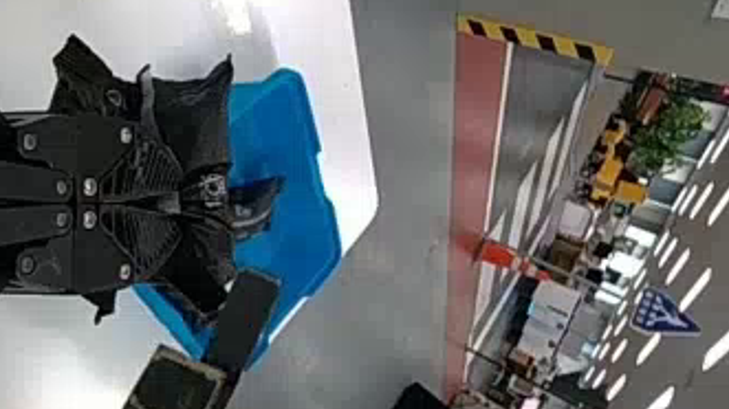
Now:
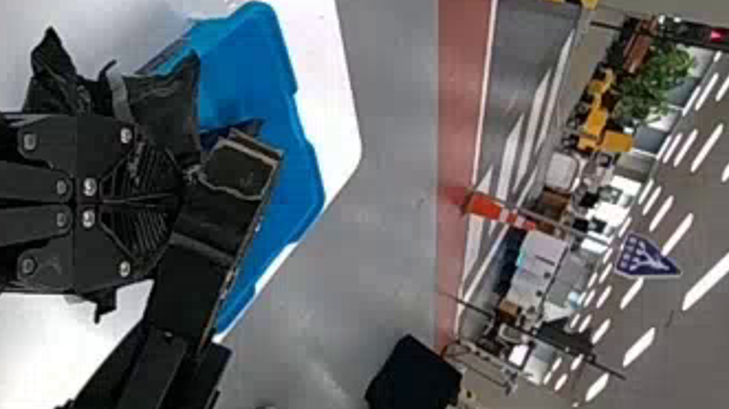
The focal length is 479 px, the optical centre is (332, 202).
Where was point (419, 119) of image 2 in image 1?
[433, 166]
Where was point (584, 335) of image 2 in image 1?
[599, 391]
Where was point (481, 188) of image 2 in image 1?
[493, 235]
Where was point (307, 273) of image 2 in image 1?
[315, 317]
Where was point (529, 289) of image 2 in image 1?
[541, 339]
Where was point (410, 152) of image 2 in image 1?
[423, 198]
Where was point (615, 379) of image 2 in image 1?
out of view
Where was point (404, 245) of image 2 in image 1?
[414, 290]
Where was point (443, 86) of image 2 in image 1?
[457, 134]
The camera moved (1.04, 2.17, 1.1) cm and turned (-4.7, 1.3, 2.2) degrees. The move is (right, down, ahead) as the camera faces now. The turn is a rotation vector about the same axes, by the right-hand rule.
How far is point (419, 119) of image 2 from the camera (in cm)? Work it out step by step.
Same point in image 1: (433, 166)
Lens distortion: small
Without the rotation = (433, 166) rotated by (4.7, -1.3, -2.2) degrees = (420, 123)
Disparity in y = 123 - 119 = 4 px, too small to triangulate
Estimated depth ≈ 313.7 cm
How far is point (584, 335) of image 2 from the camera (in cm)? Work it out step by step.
Same point in image 1: (599, 391)
Lens distortion: small
Without the rotation = (599, 391) rotated by (4.7, -1.3, -2.2) degrees = (584, 335)
Disparity in x = 584 - 584 = 0 px, too small to triangulate
Estimated depth ≈ 736.2 cm
